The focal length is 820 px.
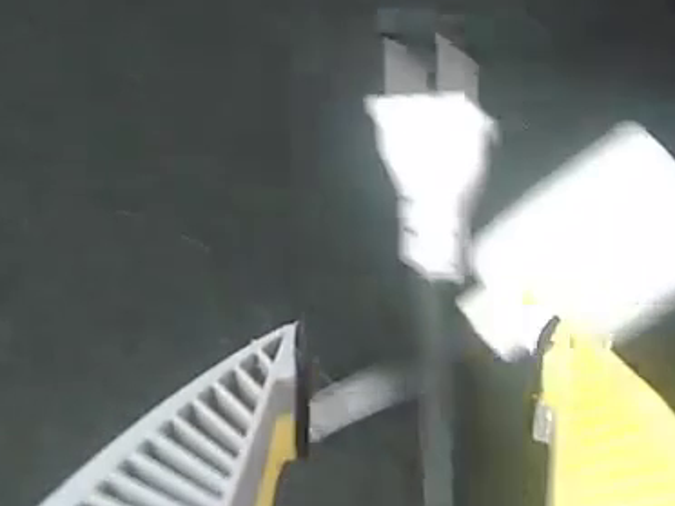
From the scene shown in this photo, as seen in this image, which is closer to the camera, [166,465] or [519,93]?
[166,465]

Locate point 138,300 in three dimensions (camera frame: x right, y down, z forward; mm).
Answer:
(-50, 12, 214)

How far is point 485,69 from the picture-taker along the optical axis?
8.48 inches

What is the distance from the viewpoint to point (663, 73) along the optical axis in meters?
0.208

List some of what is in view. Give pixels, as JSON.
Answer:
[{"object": "black cable", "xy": [432, 501]}]

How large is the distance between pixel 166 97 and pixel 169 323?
6.2cm

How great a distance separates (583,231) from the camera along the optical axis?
196 millimetres

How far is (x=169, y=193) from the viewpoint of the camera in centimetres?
21.9

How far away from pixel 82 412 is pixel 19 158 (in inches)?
2.79

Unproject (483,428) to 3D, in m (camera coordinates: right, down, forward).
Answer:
(0.035, 0.042, 0.196)

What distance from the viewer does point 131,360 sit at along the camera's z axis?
21.1cm

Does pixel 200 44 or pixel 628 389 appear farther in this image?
pixel 200 44

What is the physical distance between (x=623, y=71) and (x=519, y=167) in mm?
38

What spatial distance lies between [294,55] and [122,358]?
0.299ft

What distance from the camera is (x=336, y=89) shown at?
0.721ft

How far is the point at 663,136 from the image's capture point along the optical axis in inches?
8.06

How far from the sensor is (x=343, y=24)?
22.4 cm
